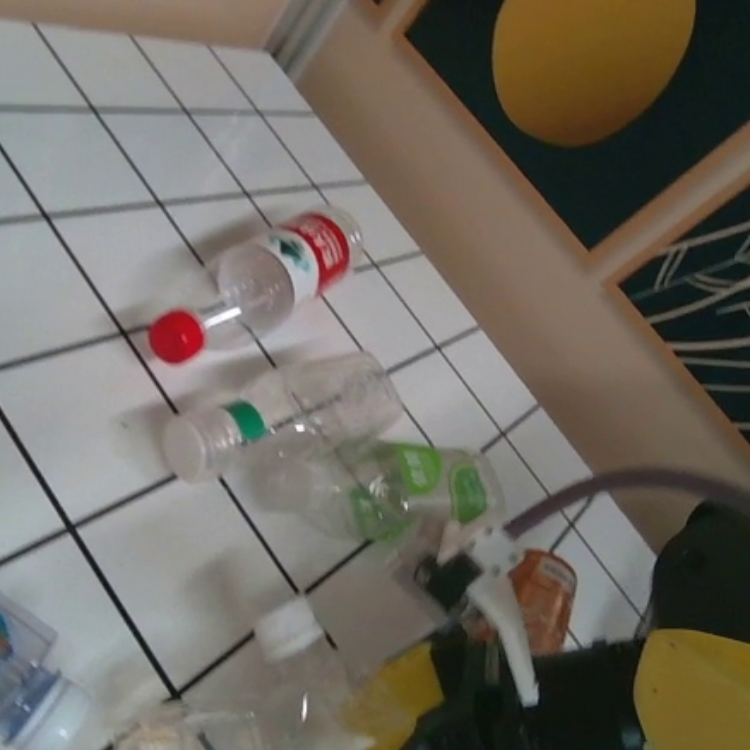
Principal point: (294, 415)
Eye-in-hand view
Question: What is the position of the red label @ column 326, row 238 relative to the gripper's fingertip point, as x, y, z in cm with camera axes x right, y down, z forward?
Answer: (2.2, -16.6, 41.4)

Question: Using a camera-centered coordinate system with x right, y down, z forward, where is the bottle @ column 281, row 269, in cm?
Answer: (-0.9, -9.9, 46.2)

